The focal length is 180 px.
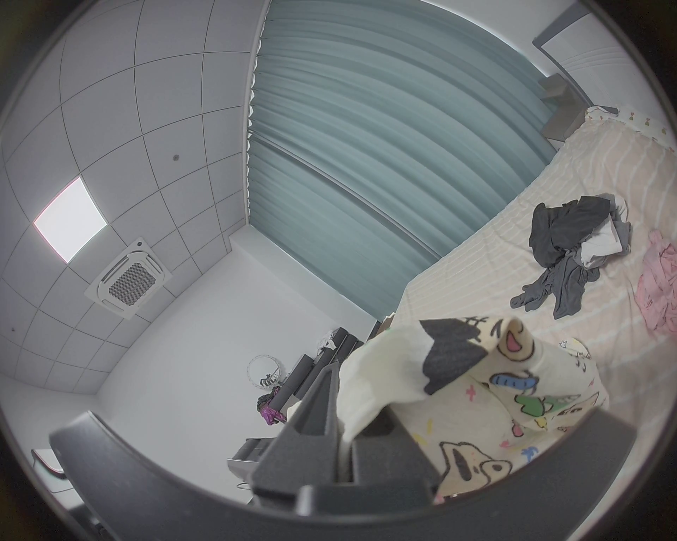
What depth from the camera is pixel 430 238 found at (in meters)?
1.57

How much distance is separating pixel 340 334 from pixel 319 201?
1.92 m

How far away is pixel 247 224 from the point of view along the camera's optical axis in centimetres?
309.7

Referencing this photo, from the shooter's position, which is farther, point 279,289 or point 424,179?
point 279,289

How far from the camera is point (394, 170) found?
1.34m

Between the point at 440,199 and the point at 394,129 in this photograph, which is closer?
the point at 394,129

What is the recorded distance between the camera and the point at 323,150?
5.021 ft

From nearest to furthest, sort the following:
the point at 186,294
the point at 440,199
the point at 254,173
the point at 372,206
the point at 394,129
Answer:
the point at 394,129
the point at 440,199
the point at 372,206
the point at 254,173
the point at 186,294

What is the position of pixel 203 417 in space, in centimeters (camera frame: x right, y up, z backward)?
(-194.1, -212.6, -178.8)

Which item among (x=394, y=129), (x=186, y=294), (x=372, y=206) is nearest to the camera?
(x=394, y=129)

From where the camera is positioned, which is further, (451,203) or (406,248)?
(406,248)

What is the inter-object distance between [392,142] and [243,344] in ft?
10.20

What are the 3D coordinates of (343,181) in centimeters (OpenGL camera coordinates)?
(4.9, 85.3, -165.4)

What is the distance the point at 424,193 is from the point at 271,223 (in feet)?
7.45

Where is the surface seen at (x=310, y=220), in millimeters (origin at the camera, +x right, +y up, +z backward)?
(-359, 635, -2252)

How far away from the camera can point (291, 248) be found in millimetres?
2908

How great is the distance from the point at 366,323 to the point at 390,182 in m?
2.17

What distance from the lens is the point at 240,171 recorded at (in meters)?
2.17

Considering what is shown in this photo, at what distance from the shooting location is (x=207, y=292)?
266.2 centimetres

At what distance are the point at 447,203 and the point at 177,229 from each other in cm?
294.8

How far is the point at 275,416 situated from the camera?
182.5 centimetres

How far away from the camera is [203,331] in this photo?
2.37m

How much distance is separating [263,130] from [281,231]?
1.45m
